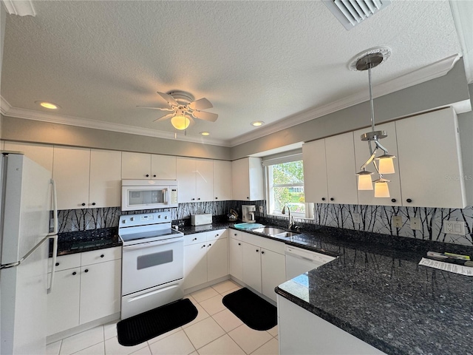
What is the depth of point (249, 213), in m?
3.613
